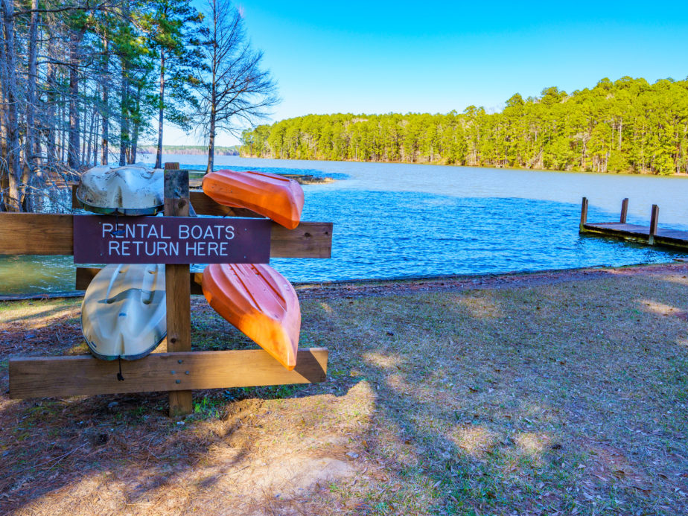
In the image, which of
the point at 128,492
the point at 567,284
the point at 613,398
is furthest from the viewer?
the point at 567,284

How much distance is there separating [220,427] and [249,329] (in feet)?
2.33

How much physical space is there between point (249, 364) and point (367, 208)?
24054 millimetres

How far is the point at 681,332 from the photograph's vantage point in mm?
5983

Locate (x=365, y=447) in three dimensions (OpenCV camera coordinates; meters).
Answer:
(0.13, 1.27, 3.32)

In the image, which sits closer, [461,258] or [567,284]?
[567,284]

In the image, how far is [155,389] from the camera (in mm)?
3291

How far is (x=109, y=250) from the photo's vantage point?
9.77 ft

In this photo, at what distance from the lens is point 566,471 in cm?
312

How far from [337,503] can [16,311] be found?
5.46m

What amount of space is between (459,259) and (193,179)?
2941 cm

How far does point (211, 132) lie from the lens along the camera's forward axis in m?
31.5

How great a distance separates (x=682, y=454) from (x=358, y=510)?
7.39 feet

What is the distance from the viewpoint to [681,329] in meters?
6.09

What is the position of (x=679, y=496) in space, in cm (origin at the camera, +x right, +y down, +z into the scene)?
(191, 136, 292)

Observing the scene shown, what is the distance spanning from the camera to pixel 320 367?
3.65 m

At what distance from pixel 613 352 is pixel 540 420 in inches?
80.7

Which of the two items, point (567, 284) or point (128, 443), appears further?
point (567, 284)

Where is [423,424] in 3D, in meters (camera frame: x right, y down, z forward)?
(0.57, 1.22, 3.63)

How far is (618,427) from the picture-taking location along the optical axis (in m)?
3.68

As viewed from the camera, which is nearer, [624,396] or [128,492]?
[128,492]

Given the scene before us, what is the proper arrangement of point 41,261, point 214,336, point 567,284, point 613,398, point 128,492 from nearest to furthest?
point 128,492 → point 613,398 → point 214,336 → point 567,284 → point 41,261

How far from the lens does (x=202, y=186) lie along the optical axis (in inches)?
136
